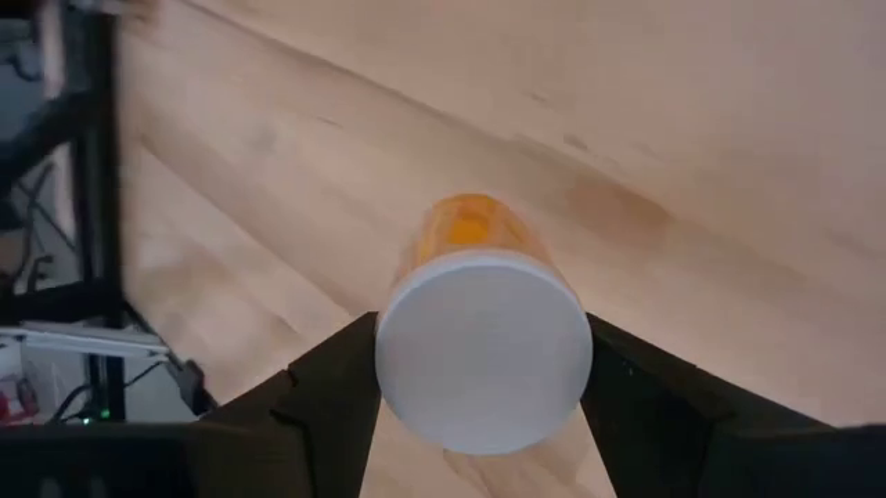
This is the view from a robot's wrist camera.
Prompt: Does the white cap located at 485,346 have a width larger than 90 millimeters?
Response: no

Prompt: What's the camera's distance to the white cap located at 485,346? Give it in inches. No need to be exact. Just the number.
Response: 3

